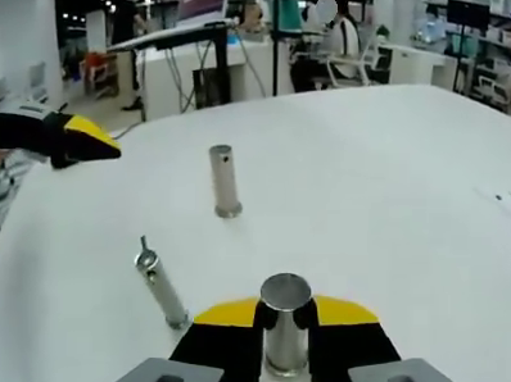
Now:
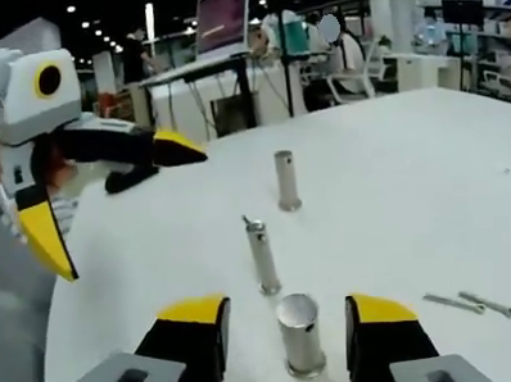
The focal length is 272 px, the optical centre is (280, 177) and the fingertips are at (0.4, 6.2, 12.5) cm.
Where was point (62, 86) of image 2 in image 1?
out of view
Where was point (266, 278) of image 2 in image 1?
[170, 311]
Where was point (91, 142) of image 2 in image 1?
[10, 128]
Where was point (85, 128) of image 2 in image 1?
[5, 112]
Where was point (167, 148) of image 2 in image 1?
[80, 139]
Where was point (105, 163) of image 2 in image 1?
[25, 151]
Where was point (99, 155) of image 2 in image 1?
[17, 143]
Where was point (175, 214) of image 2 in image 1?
[107, 205]
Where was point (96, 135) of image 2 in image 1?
[15, 120]
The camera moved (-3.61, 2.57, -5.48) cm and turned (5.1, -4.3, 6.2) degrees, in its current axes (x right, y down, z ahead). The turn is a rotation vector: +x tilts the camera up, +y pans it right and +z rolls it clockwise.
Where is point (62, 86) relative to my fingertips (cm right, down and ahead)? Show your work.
In image 1: out of view, so can't triangulate
Depth by eye ≈ 15.4 cm
Right of the camera ≈ -17.3 cm
Down from the camera ≈ -7.2 cm
Offset = (right, down, depth) - fingertips = (-17.3, -7.2, 15.4) - (0.4, 6.2, 12.5) = (-17.7, -13.4, 2.9) cm
Would the fingertips close on that exact spot? no
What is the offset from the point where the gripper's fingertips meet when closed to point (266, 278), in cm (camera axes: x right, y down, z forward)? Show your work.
In image 1: (170, 311)
Lens distortion: too large to triangulate
Depth by eye ≈ 19.3 cm
Right of the camera ≈ -1.0 cm
Down from the camera ≈ 7.6 cm
Offset = (right, down, depth) - fingertips = (-1.0, 7.6, 19.3) - (0.4, 6.2, 12.5) = (-1.4, 1.4, 6.8) cm
Would the fingertips close on that exact spot? no
